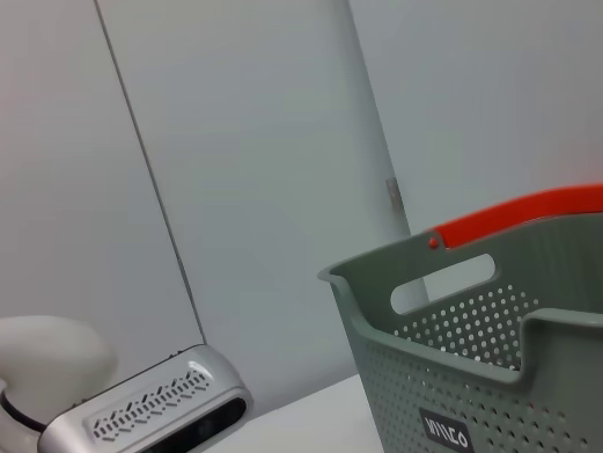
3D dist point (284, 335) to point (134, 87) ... 0.36 m
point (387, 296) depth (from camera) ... 0.61 m
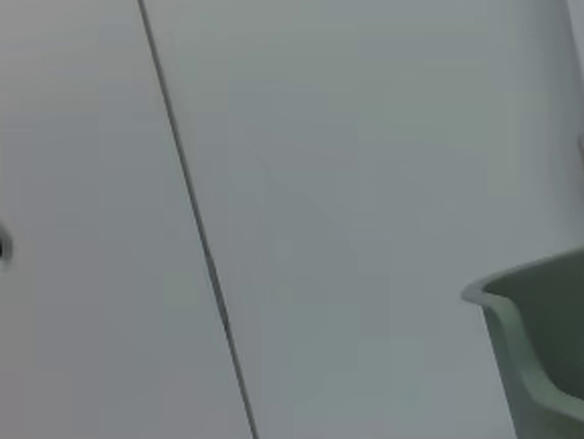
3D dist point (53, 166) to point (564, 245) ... 0.38 m
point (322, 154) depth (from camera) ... 0.87 m
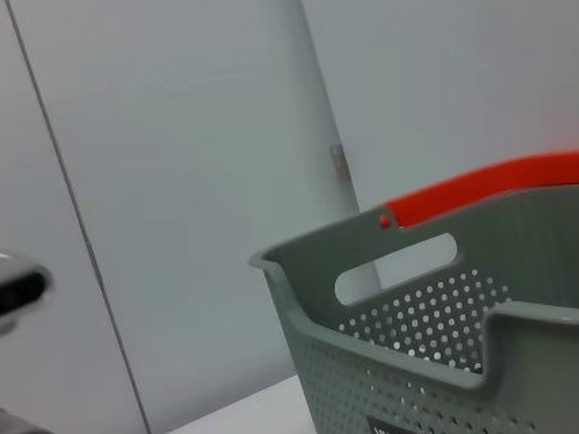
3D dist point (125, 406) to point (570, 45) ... 0.56 m
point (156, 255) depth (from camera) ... 0.87 m
